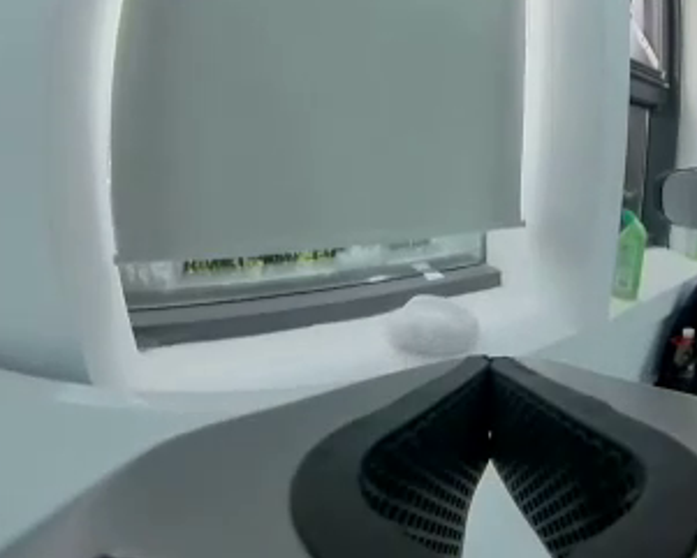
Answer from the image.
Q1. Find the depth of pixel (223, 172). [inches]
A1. roughly 18.8 inches

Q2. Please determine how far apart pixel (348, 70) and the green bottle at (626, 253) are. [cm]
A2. roughly 65.5 centimeters

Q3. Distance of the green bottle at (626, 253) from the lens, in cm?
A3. roughly 57.7 centimeters

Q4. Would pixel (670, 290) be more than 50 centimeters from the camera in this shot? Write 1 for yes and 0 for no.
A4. 1

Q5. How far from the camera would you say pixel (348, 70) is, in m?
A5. roughly 0.477 meters

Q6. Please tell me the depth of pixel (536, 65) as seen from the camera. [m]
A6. roughly 0.518 meters

